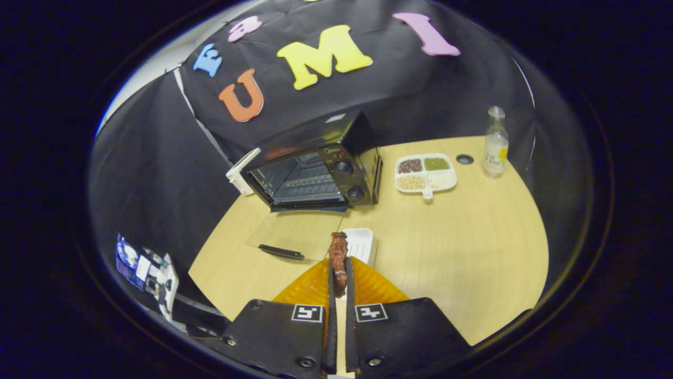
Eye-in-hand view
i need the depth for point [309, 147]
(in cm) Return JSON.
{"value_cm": 31.5}
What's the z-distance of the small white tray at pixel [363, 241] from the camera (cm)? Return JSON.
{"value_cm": 31.8}
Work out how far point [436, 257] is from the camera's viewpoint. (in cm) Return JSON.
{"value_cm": 24.6}
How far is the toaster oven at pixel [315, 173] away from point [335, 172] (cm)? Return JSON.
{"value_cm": 23.8}
